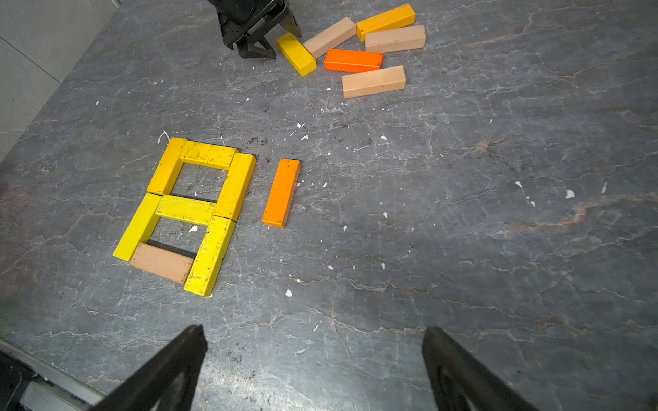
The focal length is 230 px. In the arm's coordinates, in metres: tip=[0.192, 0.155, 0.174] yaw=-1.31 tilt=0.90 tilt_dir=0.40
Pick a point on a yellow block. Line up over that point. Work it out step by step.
Yellow block: pixel (206, 266)
Where the gripper would land: (345, 324)
Offset right in the image ≈ -0.163 m
Offset up in the image ≈ 0.058 m
Image right, in the arm's axes = (cos(yaw), sin(yaw)) = (cos(-1.31), sin(-1.31)) = (0.258, -0.966)
Image up, in the arm's axes = (-sin(yaw), cos(yaw)) = (0.966, 0.258)
Move = offset right × image right + offset up × image up = -0.163 × (0.258, -0.966) + 0.058 × (0.966, 0.258) = (0.014, 0.172) m
Target = tip + move = (0.192, 0.155) + (0.014, 0.172) = (0.206, 0.327) m
Length of the move = √(0.014² + 0.172²) = 0.173 m
Lined up before moving (within 0.02 m)? 0.173 ≥ 0.02, so no
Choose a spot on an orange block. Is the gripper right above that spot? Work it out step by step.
Orange block: pixel (341, 60)
Where the gripper would land: (345, 324)
Offset right in the image ≈ 0.010 m
Offset up in the image ≈ 0.353 m
Image right, in the arm's axes = (cos(yaw), sin(yaw)) = (cos(-1.31), sin(-1.31)) = (0.258, -0.966)
Image up, in the arm's axes = (-sin(yaw), cos(yaw)) = (0.966, 0.258)
Move = offset right × image right + offset up × image up = 0.010 × (0.258, -0.966) + 0.353 × (0.966, 0.258) = (0.344, 0.081) m
Target = tip + move = (0.192, 0.155) + (0.344, 0.081) = (0.536, 0.236) m
Length of the move = √(0.344² + 0.081²) = 0.353 m
Lined up (within 0.02 m)? 0.353 ≥ 0.02, so no
